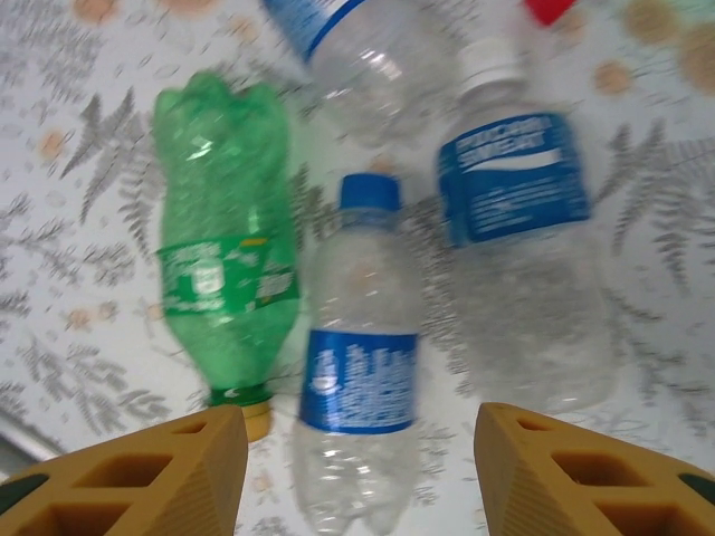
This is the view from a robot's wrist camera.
Which side edge of the frame is the green bottle at (x=223, y=235) closest to: left or right?
Answer:
left
After a quarter turn to the right, which edge would the green bottle at (x=223, y=235) be closer to, the top or bottom?
Answer:
top
